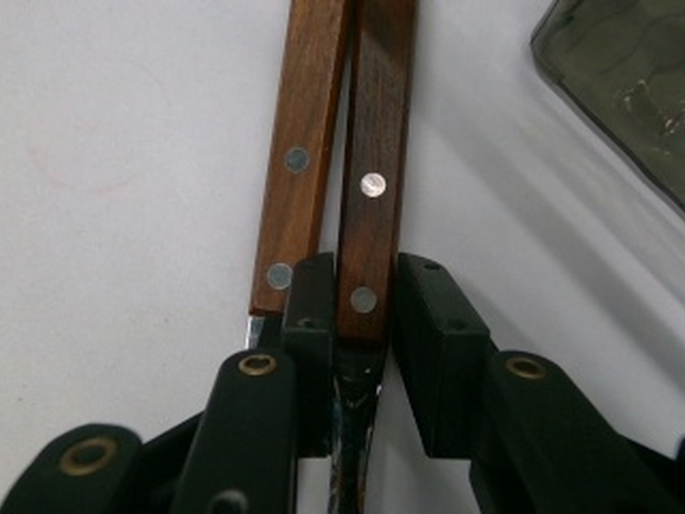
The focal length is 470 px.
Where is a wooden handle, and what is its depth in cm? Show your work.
Location: (317, 26)
Opposite edges: (270, 153), (327, 161)
Apparent span = sqrt((327 - 270)^2 + (161 - 153)^2) = 58 px
True span ≈ 1.4 cm
Depth = focal length * true span / apparent span = 470 * 1.4 / 58 = 11.3 cm
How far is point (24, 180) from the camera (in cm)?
12.0
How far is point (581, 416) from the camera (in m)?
0.055
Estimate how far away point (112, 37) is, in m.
0.127
